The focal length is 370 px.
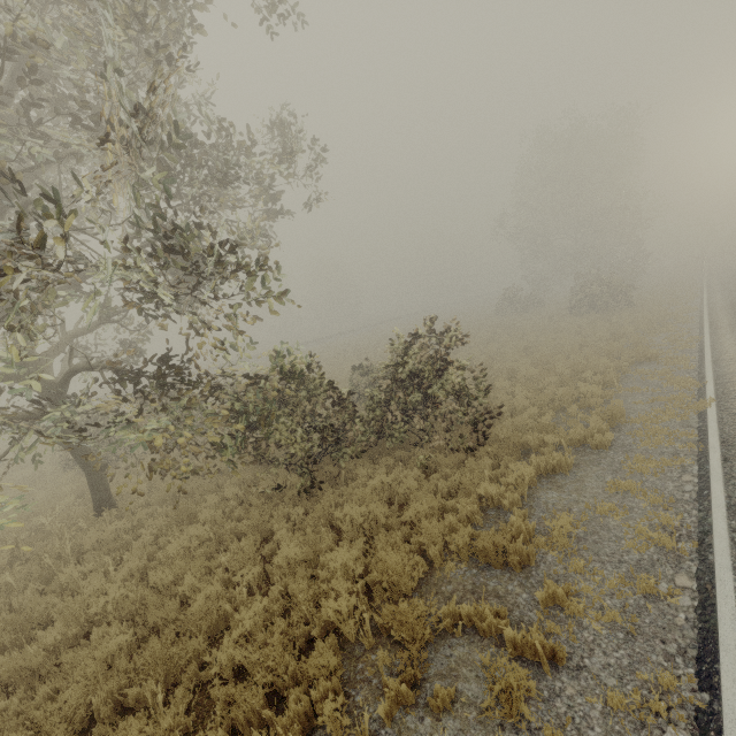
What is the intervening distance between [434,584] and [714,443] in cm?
700

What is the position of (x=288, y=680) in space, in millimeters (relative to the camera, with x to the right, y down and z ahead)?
(-1029, 4020, 4738)

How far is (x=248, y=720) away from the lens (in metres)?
4.37

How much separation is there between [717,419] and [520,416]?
4541 millimetres

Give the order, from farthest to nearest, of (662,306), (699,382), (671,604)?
(662,306), (699,382), (671,604)

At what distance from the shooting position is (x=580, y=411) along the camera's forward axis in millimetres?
11375

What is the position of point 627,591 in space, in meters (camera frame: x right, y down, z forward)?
(3.59, 3.10, 5.09)

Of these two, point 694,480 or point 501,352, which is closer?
point 694,480

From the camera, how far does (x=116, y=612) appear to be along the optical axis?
650 centimetres

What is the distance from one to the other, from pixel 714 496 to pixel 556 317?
85.3 feet

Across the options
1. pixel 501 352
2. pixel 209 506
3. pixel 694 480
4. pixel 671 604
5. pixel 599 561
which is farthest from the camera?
pixel 501 352

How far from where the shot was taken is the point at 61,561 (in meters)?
8.20

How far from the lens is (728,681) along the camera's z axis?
3734 mm

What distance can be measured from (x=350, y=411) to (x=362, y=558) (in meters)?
3.72

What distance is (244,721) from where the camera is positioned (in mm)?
4301

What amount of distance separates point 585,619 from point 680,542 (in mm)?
2267

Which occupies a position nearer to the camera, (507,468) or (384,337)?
(507,468)

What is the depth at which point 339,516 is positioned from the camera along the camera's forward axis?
7.67 meters

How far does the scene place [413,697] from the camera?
13.8 ft

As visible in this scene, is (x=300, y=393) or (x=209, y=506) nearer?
(x=300, y=393)

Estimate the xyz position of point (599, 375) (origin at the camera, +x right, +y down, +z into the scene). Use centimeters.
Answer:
(818, 26, 1299)
